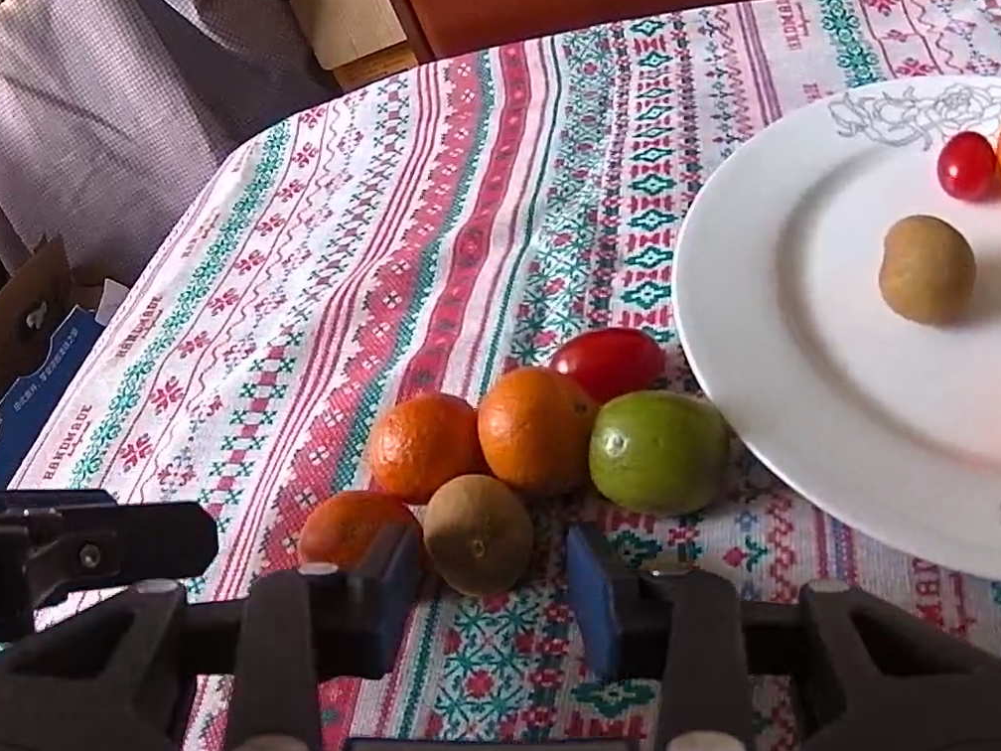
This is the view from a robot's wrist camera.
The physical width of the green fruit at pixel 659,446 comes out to 0.031 m.
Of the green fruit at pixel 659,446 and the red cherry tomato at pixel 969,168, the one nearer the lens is the green fruit.
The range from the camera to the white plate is 0.157 m.
